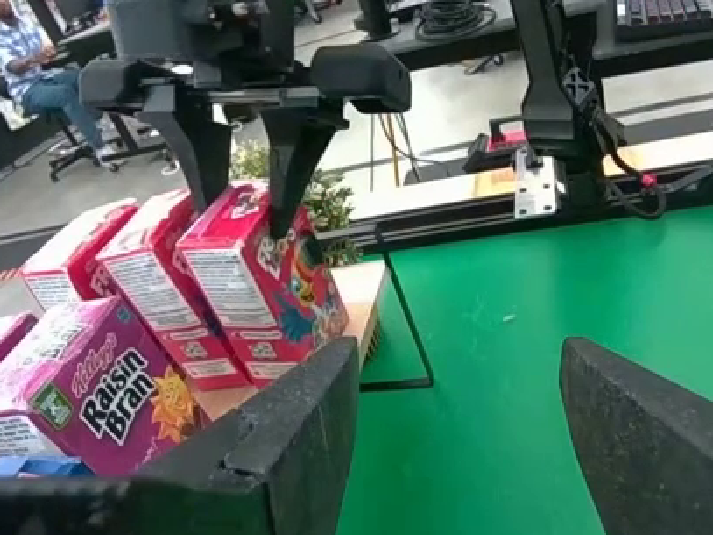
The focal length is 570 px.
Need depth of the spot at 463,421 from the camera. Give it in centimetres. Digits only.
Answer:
48.6
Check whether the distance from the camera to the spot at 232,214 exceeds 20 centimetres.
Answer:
yep
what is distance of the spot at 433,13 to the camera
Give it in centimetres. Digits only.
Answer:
104.6
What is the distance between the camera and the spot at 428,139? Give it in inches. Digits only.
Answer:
118.6
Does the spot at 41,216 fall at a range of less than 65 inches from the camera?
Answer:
nope
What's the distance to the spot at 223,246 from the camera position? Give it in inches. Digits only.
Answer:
12.0
